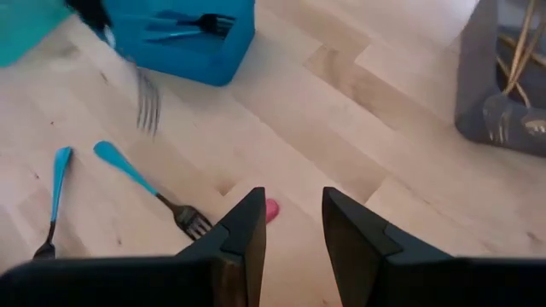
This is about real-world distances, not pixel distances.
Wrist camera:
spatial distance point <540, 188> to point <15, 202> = 58.1 cm
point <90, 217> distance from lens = 31.4 cm
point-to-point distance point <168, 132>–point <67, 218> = 15.0 cm
